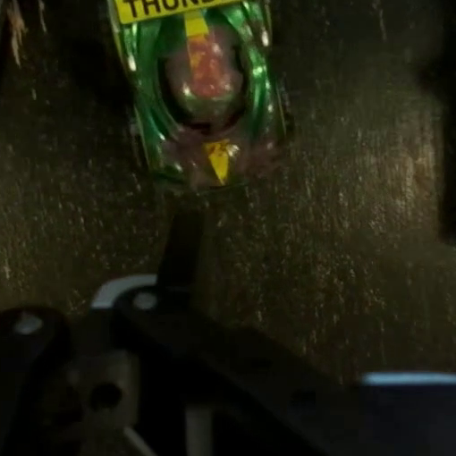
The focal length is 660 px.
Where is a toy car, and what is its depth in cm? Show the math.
Pixel: (189, 19)
Opposite edges: (131, 83), (267, 57)
Span in the image = √((267 - 131)² + (83 - 57)²) = 138 px
Real span ≈ 4.7 cm
Depth = focal length × real span / span in the image = 660 × 4.7 / 138 = 22.5 cm
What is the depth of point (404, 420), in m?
0.082
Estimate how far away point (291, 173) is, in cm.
27.1
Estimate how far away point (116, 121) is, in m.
0.257
